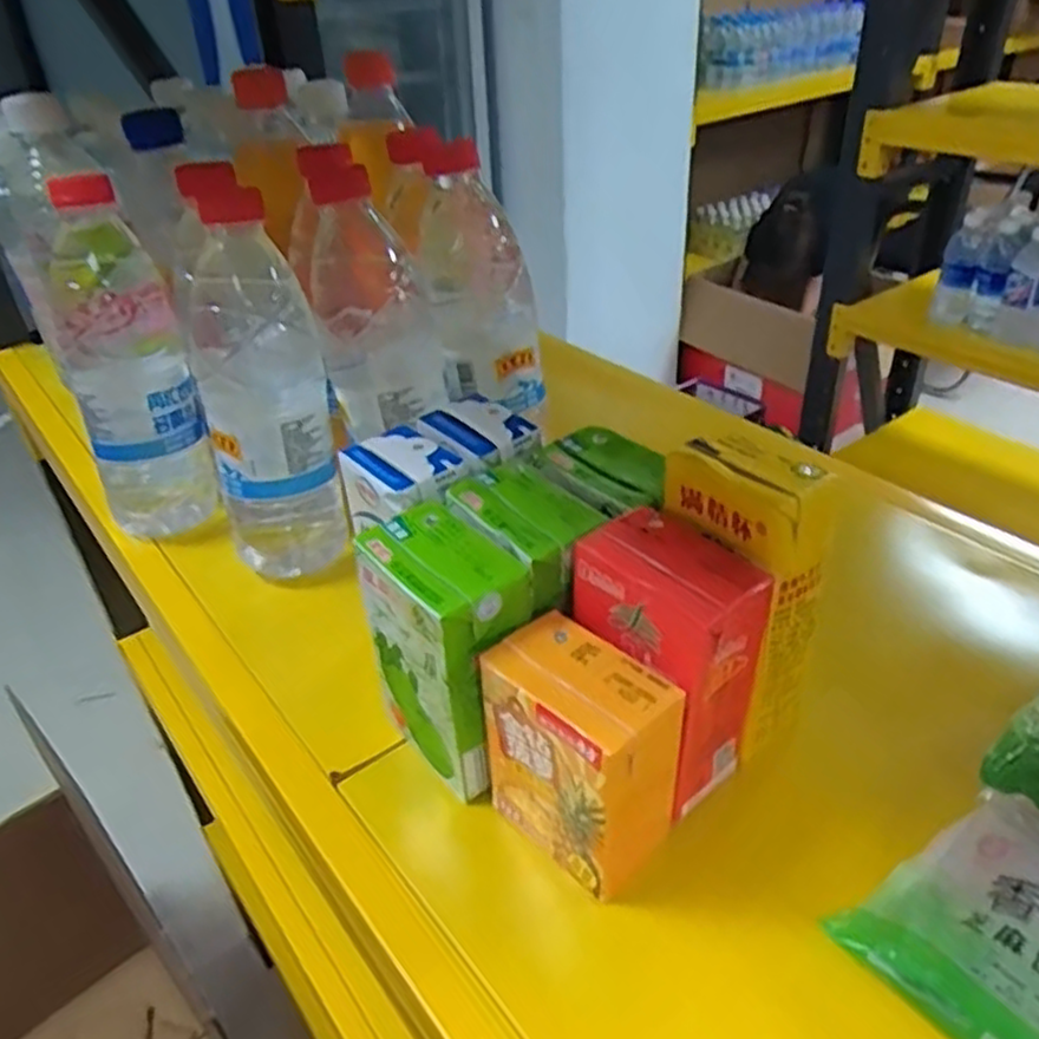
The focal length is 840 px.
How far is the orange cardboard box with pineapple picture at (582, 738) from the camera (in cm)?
32.0
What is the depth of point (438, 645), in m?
0.330
